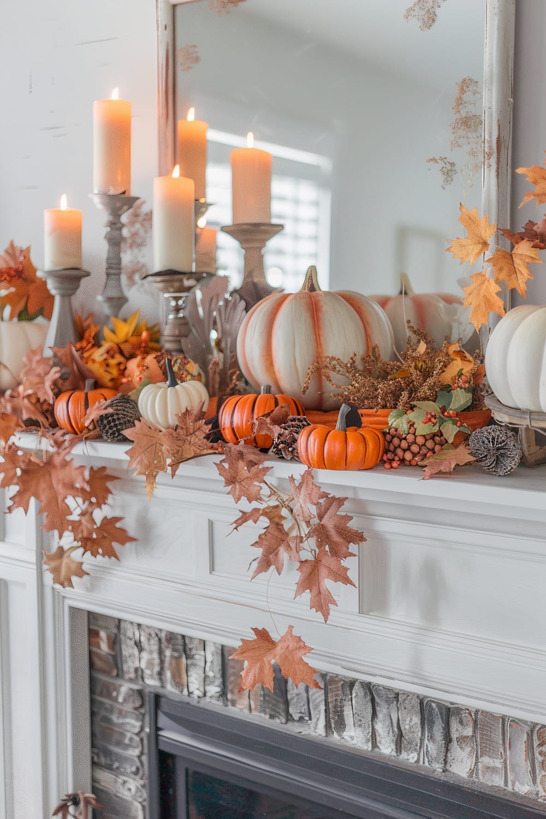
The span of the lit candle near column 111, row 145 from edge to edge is 0.2 ft.
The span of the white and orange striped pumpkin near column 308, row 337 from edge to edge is 0.7 ft.
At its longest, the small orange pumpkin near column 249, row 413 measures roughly 0.4 ft.
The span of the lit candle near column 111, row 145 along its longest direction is 0.6 ft.
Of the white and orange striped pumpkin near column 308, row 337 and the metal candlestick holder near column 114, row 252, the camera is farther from the metal candlestick holder.
